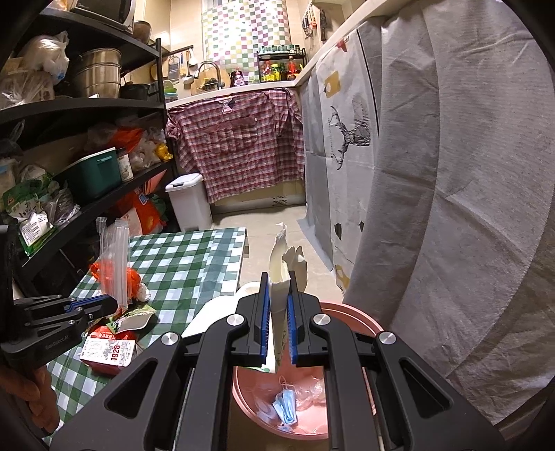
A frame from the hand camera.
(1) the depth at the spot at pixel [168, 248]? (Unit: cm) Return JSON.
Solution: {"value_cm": 52.9}
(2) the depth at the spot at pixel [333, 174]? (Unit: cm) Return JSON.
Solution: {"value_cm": 64.0}
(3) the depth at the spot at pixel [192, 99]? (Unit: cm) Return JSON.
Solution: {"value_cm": 105.5}
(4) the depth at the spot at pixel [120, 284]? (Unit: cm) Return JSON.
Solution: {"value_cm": 17.3}
